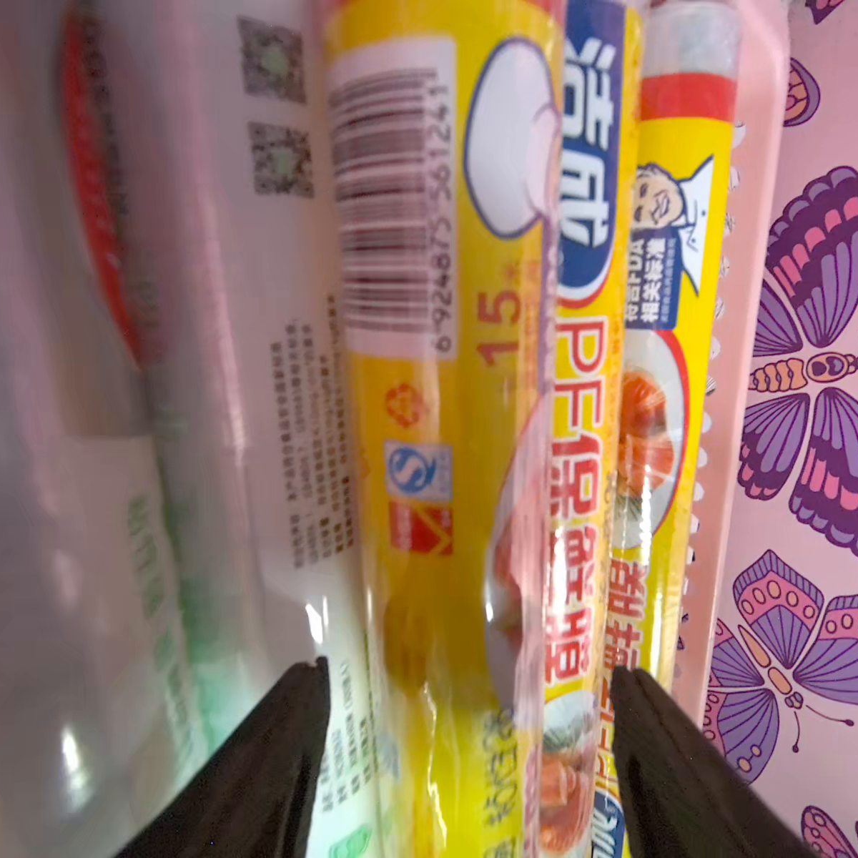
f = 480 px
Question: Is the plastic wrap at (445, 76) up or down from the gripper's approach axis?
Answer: Up.

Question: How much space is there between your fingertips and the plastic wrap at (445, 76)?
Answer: 9.9 cm.

